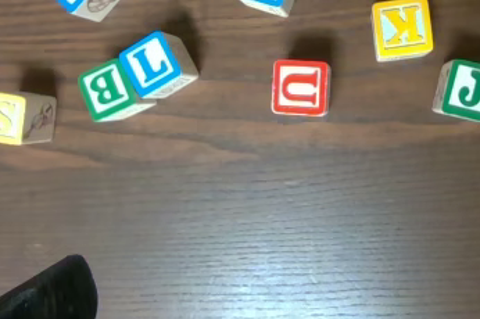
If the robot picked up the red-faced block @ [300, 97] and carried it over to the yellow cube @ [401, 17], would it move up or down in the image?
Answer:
up
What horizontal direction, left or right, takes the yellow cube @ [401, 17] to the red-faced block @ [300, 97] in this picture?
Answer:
left
